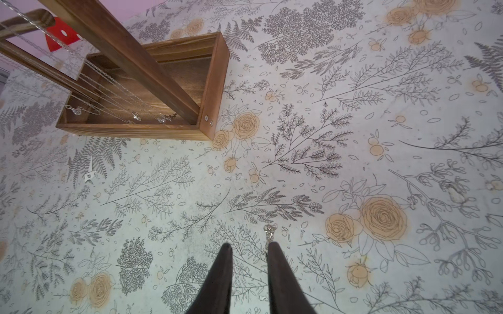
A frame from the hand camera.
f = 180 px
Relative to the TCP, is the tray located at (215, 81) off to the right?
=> nope
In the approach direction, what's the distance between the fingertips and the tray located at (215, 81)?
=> Still 20.2 cm.
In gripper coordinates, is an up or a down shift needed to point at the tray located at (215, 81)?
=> It's up.
